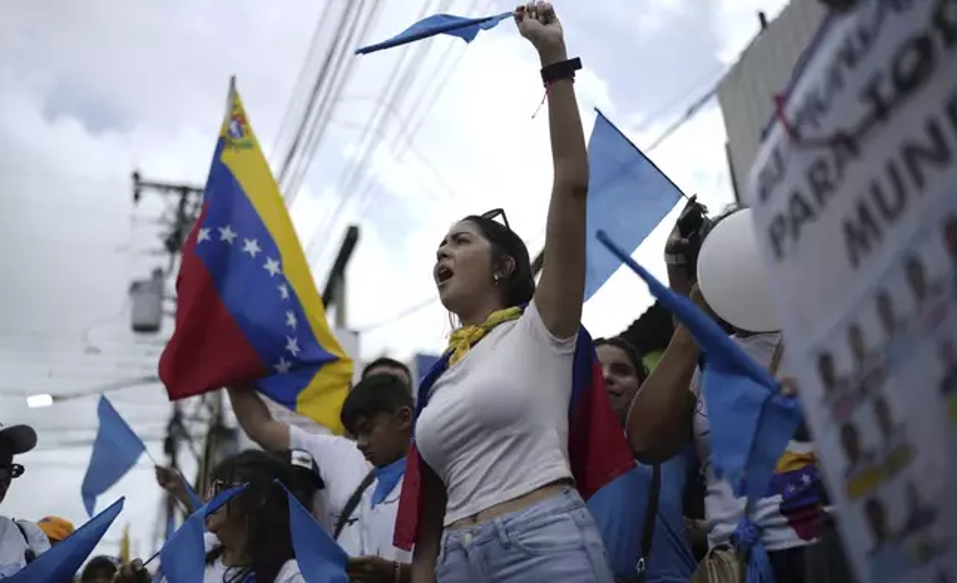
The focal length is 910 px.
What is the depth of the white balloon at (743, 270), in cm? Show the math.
Opposite edges: (737, 209), (769, 332)
Real size ≈ 29.6 cm
Size in the image = √((769 − 737)² + (332 − 209)²) = 127 px
Distance = focal length × real size / size in the image = 910 × 29.6 / 127 = 212.1 cm
